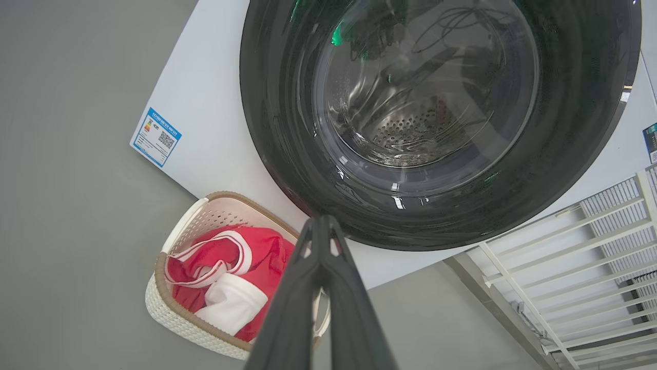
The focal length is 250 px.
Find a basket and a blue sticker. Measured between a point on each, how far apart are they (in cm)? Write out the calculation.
Basket: pixel (224, 208), depth ≈ 42.7 cm
Blue sticker: pixel (158, 136), depth ≈ 42.3 cm
Difference in the image plane ≈ 16.9 cm
Depth difference = 42.7 − 42.3 = 0.4 cm
Distance = √(difference in the image plane² + depth difference²) = √(16.9² + 0.4²) = 16.9 cm
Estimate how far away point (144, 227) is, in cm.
40.7
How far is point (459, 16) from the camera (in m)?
0.272
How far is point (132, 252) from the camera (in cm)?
37.5
